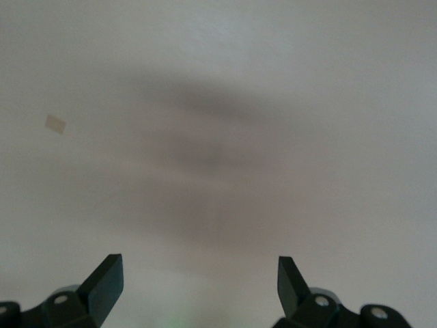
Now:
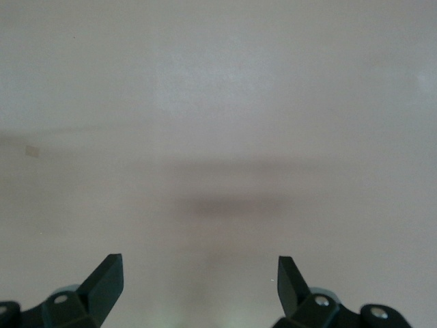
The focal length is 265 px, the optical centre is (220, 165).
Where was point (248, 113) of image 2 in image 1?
[346, 141]
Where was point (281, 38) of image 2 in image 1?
[425, 59]
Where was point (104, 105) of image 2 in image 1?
[169, 87]
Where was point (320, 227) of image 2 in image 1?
[371, 272]
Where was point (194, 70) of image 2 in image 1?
[302, 71]
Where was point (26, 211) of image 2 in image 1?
[37, 195]
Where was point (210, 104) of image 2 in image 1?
[307, 120]
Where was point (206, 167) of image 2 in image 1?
[276, 190]
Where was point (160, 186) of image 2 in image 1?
[215, 199]
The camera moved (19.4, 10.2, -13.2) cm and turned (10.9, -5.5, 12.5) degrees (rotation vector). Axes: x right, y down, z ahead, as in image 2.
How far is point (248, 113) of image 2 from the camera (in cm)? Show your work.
Same point in image 1: (346, 141)
Lens distortion: small
Corrected for the turn = (346, 141) rotated by (-10.9, 5.5, -12.5) degrees = (374, 160)
Parallax in x = 374 - 248 = 126 px
Pixels from centre = 374 - 220 = 154 px
Depth = (focal length · move right - pixels from centre · move ahead) / parallax = (265 · 19.4 - 154 · (-13.2)) / 126 = (5141 - (-2032.8)) / 126 = 7173.8 / 126 = 56.9 cm
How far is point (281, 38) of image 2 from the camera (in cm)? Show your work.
Same point in image 1: (425, 59)
Lens distortion: small
Corrected for the turn = (425, 59) rotated by (-10.9, 5.5, -12.5) degrees = (428, 64)
Parallax in x = 428 - 281 = 147 px
Pixels from centre = 428 - 220 = 208 px
Depth = (focal length · move right - pixels from centre · move ahead) / parallax = (265 · 19.4 - 208 · (-13.2)) / 147 = (5141 - (-2745.6)) / 147 = 7886.6 / 147 = 53.7 cm
